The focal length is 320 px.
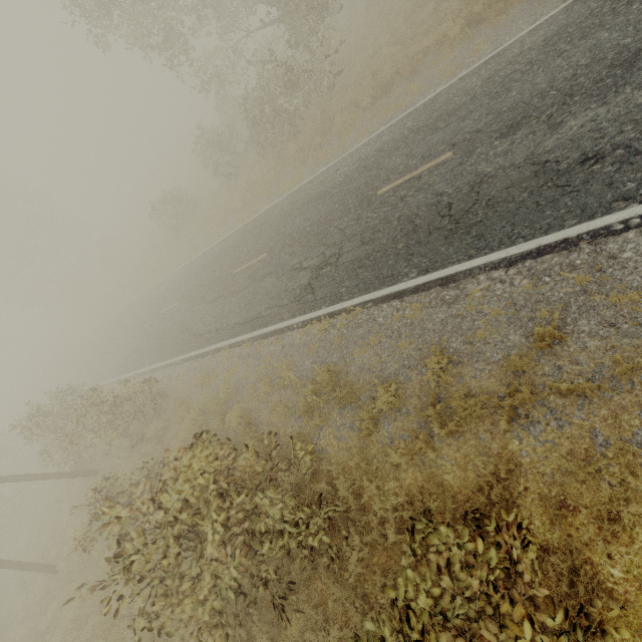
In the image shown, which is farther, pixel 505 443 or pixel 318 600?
pixel 318 600

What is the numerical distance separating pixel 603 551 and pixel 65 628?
15.3 metres

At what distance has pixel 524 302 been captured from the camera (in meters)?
5.71

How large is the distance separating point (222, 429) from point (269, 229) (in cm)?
842

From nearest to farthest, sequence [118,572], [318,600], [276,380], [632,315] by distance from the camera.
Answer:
[632,315] → [118,572] → [318,600] → [276,380]

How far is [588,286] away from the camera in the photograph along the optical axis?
5.16 metres

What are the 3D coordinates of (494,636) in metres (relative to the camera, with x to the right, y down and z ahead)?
(1.41, 2.57, 2.62)

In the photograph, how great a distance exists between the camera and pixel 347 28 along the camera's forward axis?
20984 millimetres

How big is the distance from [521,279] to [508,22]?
941 cm

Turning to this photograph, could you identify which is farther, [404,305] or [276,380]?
[276,380]

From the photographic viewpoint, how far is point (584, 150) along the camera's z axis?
236 inches

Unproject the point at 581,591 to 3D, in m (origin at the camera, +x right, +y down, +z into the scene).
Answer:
(2.48, 2.58, 3.06)

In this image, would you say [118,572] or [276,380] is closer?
[118,572]

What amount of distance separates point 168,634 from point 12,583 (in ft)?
58.2

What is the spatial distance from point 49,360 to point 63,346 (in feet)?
14.1

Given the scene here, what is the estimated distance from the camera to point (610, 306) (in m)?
4.85

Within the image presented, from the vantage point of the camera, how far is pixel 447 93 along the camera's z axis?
9.82 meters

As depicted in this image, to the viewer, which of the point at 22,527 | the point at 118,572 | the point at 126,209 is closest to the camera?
the point at 118,572

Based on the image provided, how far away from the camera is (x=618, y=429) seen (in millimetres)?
4207

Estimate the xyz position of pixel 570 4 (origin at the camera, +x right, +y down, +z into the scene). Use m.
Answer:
(6.30, -8.00, 8.12)

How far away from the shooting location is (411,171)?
910cm

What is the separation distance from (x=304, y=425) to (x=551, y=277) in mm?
5959
